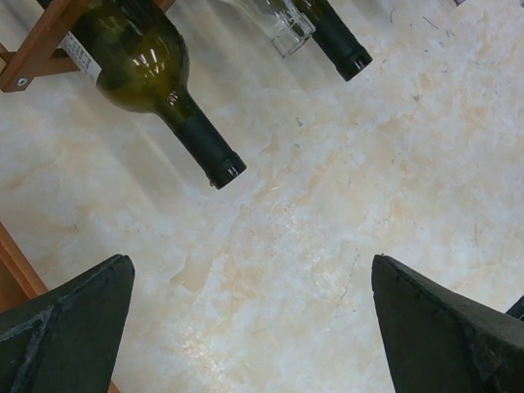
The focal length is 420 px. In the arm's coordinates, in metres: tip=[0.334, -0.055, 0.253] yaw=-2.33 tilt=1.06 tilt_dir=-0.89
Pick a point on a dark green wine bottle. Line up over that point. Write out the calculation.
Dark green wine bottle: pixel (122, 43)
Spot straight below the gripper: (191, 279)
Offset right in the image ≈ -0.062 m
Offset up in the image ≈ 0.157 m
Image right, in the arm's axes = (cos(yaw), sin(yaw)) = (cos(-2.33), sin(-2.33)) = (-0.688, -0.725)
Image up, in the arm's axes = (-sin(yaw), cos(yaw)) = (0.725, -0.688)
Move = offset right × image right + offset up × image up = -0.062 × (-0.688, -0.725) + 0.157 × (0.725, -0.688) = (0.156, -0.063) m
New position = tip + move = (0.334, -0.055) + (0.156, -0.063) = (0.490, -0.118) m
Distance to move = √(0.156² + (-0.063)²) = 0.168 m
Lined up already (within 0.02 m)? 0.168 ≥ 0.02, so no
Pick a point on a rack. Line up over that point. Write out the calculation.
Rack: pixel (40, 58)
Spot straight below the gripper: (191, 279)
Offset right in the image ≈ -0.114 m
Offset up in the image ≈ 0.142 m
Image right, in the arm's axes = (cos(yaw), sin(yaw)) = (cos(-2.33), sin(-2.33)) = (-0.688, -0.725)
Image up, in the arm's axes = (-sin(yaw), cos(yaw)) = (0.725, -0.688)
Move = offset right × image right + offset up × image up = -0.114 × (-0.688, -0.725) + 0.142 × (0.725, -0.688) = (0.181, -0.015) m
New position = tip + move = (0.334, -0.055) + (0.181, -0.015) = (0.515, -0.070) m
Distance to move = √(0.181² + (-0.015)²) = 0.182 m
Lined up already (within 0.02 m)? 0.182 ≥ 0.02, so no
